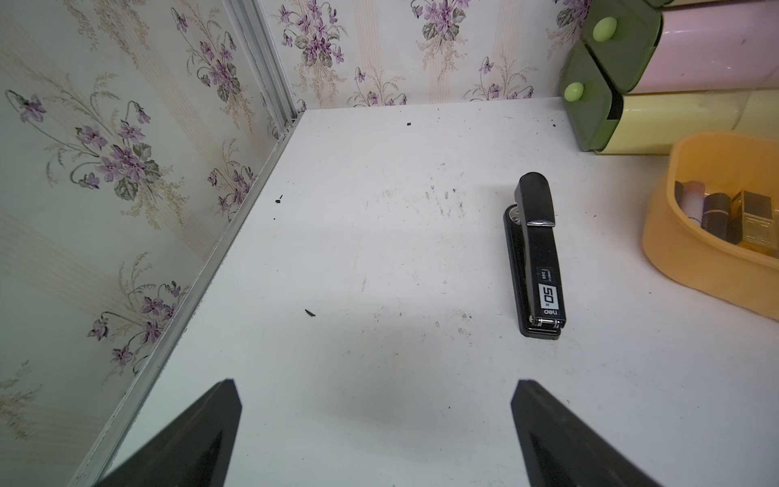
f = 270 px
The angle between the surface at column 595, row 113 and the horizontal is 89°.
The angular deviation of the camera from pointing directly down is 38°.
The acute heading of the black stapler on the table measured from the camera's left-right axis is 83°.
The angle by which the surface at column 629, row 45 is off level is 89°.
